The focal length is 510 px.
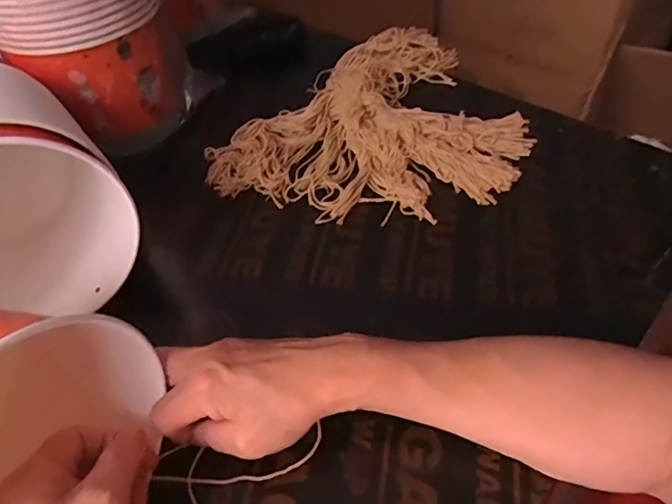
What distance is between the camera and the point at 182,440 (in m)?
0.338

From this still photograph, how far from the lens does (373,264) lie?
0.451 metres

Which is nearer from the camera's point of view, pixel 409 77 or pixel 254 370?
pixel 254 370

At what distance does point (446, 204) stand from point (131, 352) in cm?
30.4

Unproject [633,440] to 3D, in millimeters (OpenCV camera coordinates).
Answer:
(162, 102, 281)

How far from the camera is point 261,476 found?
1.098 ft

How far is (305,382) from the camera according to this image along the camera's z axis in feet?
0.993

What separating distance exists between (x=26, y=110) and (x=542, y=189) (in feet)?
1.529

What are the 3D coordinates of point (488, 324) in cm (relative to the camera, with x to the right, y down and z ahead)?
(12.0, 5.7, 40.3)

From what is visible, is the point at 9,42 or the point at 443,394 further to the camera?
the point at 9,42

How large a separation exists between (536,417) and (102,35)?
0.485 meters

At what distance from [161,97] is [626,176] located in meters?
0.474

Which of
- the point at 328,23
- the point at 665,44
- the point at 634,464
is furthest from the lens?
the point at 328,23

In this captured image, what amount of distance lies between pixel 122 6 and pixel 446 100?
0.371m

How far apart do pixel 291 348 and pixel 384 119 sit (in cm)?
31.3

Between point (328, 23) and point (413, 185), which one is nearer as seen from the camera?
point (413, 185)

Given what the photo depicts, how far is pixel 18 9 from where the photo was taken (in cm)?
44.9

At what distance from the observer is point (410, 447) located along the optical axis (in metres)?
0.341

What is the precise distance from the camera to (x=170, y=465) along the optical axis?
35.5 centimetres

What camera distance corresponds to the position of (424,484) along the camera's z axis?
1.057 ft

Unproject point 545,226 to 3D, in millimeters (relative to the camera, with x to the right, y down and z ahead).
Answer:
(189, -23, 464)

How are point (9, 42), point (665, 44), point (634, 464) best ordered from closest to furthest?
point (634, 464) < point (9, 42) < point (665, 44)

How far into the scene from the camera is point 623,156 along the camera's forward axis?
50.5 cm
